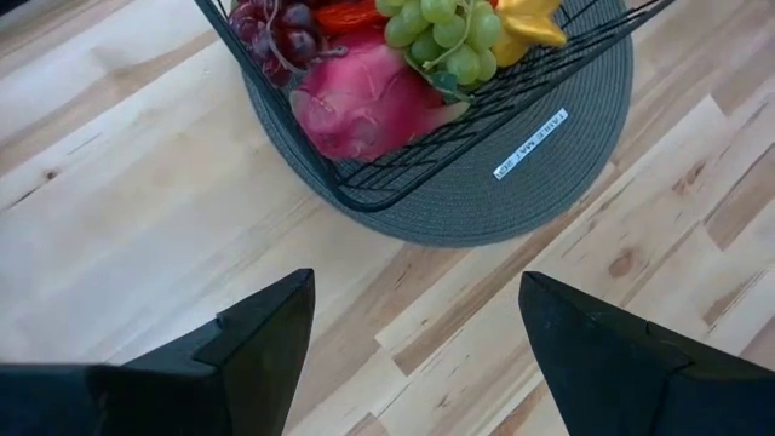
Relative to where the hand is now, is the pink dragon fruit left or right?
Left, judging by the image.
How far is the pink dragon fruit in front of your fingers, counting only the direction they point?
6 inches ahead.
